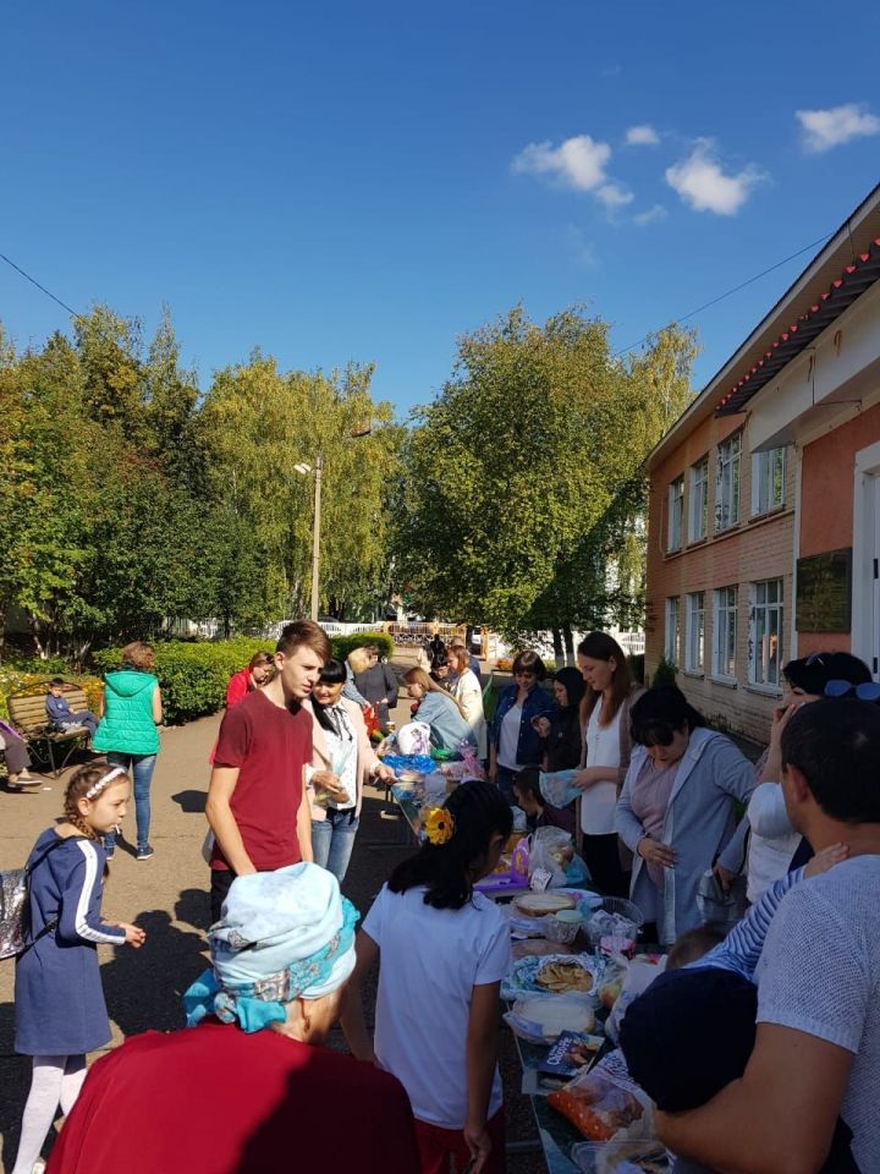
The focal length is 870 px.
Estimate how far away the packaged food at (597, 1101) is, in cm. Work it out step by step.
Edges: (550, 1106), (623, 1057)
Actual size ≈ 24.0 cm
Size in pixels = √((623 − 550)² + (1106 − 1057)²) = 88 px
Depth = focal length × actual size / size in pixels = 870 × 24.0 / 88 = 237.3 cm
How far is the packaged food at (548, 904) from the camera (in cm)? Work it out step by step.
Edges: (513, 906), (576, 903)
Actual size ≈ 27.2 cm
Size in pixels = √((576 − 513)² + (906 − 903)²) = 63 px
Depth = focal length × actual size / size in pixels = 870 × 27.2 / 63 = 375.6 cm
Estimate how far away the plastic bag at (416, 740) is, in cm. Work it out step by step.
Edges: (396, 738), (430, 738)
Actual size ≈ 29.6 cm
Size in pixels = 430 − 396 = 34 px
Depth = focal length × actual size / size in pixels = 870 × 29.6 / 34 = 757.4 cm
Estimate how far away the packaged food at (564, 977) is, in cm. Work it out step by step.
Edges: (534, 977), (593, 975)
Actual size ≈ 20.9 cm
Size in pixels = √((593 − 534)² + (977 − 975)²) = 59 px
Depth = focal length × actual size / size in pixels = 870 × 20.9 / 59 = 308.2 cm
